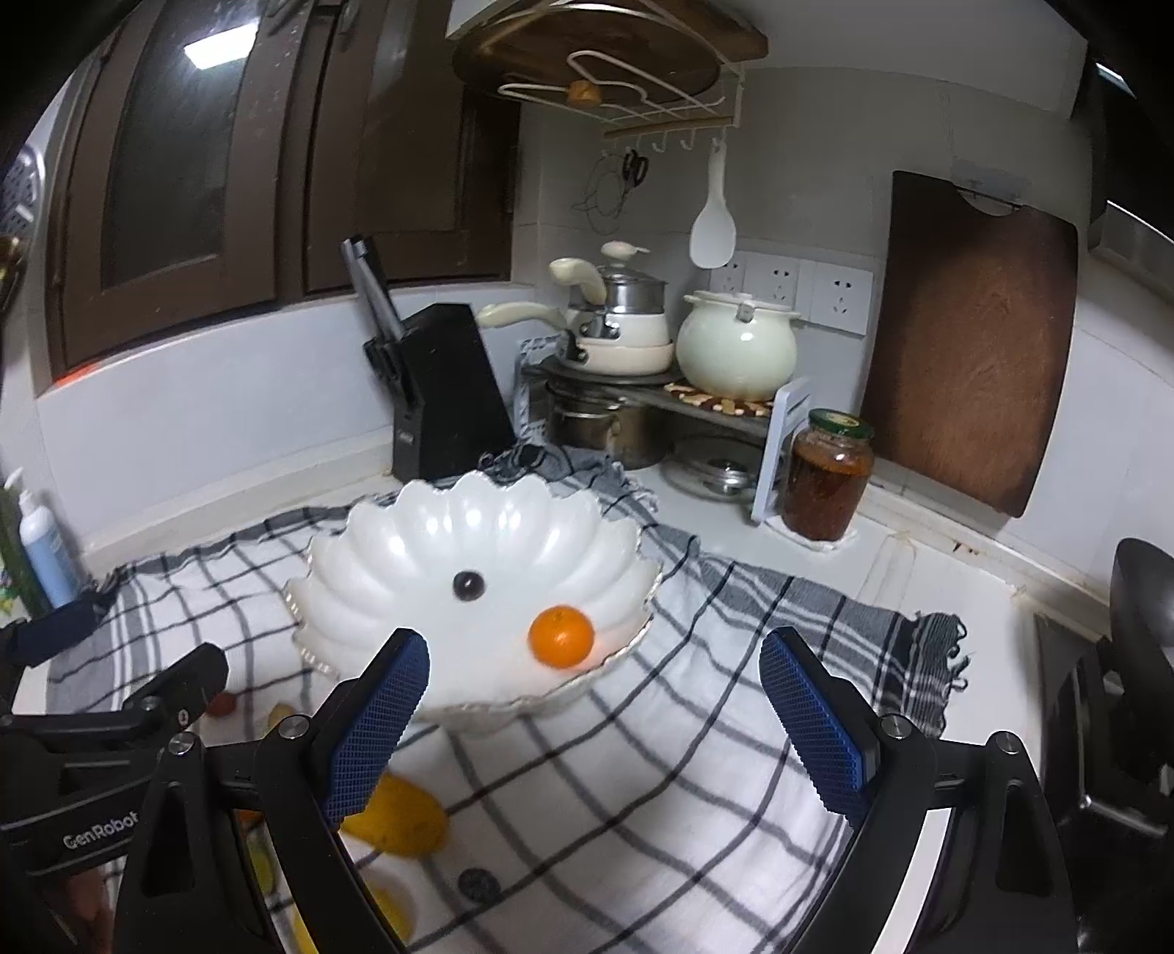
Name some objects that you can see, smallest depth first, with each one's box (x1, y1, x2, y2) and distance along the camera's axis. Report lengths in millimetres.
yellow mango: [341, 773, 448, 858], 177 mm
orange fruit: [528, 605, 594, 669], 303 mm
dark round fruit: [453, 571, 486, 602], 366 mm
white scalloped bowl: [285, 472, 660, 732], 417 mm
glass jar: [782, 409, 875, 542], 455 mm
white spatula: [690, 139, 737, 269], 500 mm
black scissors: [622, 149, 649, 191], 527 mm
black knife block: [364, 304, 515, 483], 535 mm

